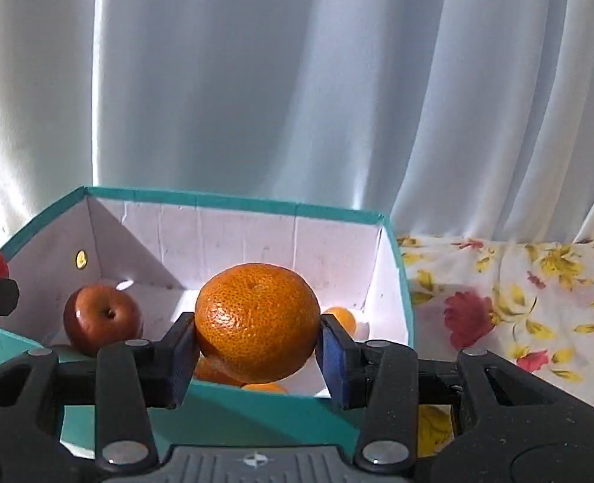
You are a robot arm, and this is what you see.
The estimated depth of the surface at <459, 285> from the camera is 46.6 centimetres.
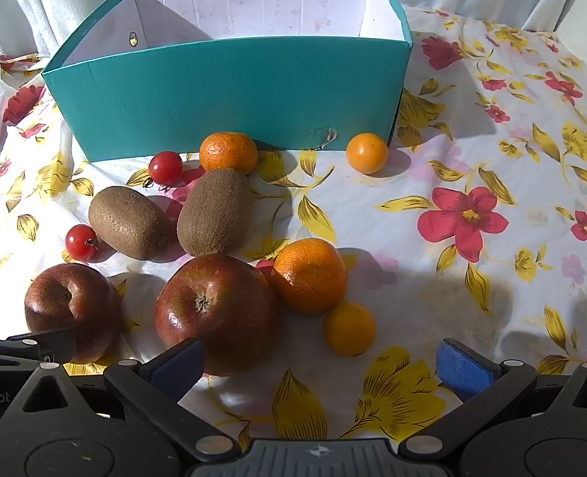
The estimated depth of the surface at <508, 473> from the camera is 3.8 centimetres.
